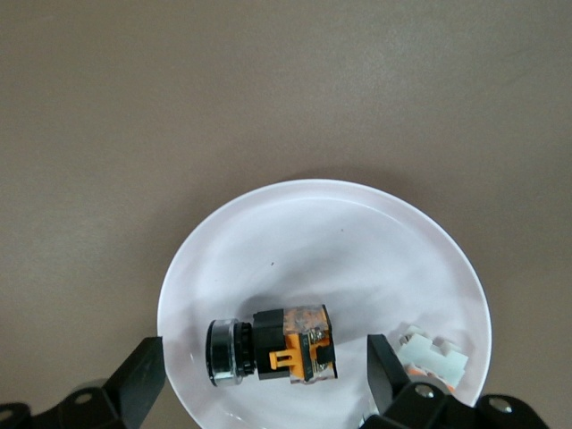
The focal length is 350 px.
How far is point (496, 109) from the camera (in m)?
0.175
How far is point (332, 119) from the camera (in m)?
0.185
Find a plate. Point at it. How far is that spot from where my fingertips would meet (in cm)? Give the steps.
Where the fingertips would meet: pixel (265, 341), depth ≈ 16.4 cm
Plate: pixel (344, 246), depth ≈ 19.6 cm
Ahead = object depth - fingertip depth = 19.6 - 16.4 = 3.2 cm
Right of the fingertips ≈ 4.3 cm
Down from the fingertips ≈ -4.3 cm
Total distance = √(ahead² + right² + down²) = √(3.2² + 4.3² + (-4.3)²) = 6.9 cm
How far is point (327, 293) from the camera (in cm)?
20.4
